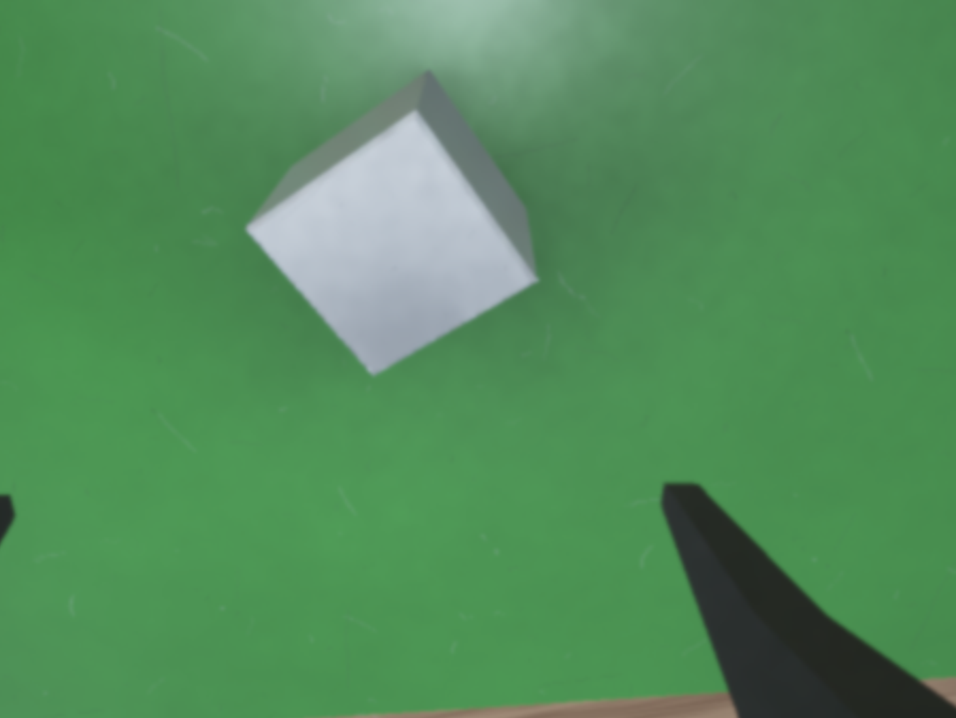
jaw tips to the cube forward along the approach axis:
36 millimetres
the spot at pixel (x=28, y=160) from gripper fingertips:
115 millimetres
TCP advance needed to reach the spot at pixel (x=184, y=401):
84 millimetres
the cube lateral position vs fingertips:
8 millimetres right
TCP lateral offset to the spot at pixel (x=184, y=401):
51 millimetres left
